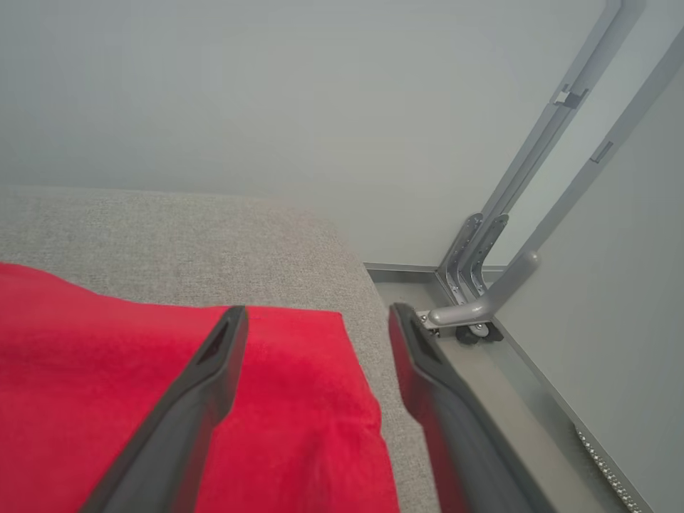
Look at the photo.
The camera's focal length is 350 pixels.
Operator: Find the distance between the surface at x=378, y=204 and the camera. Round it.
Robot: 0.74 m
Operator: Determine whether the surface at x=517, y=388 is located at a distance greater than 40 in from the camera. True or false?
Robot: False
